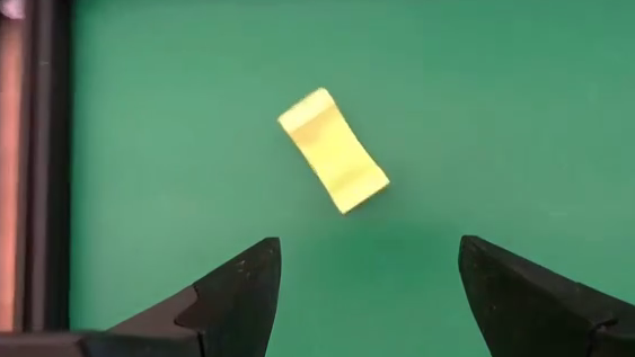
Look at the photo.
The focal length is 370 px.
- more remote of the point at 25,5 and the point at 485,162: point at 25,5
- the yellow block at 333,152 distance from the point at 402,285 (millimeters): 86
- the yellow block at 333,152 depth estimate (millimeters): 197
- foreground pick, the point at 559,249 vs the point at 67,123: point at 559,249
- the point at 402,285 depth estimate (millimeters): 205
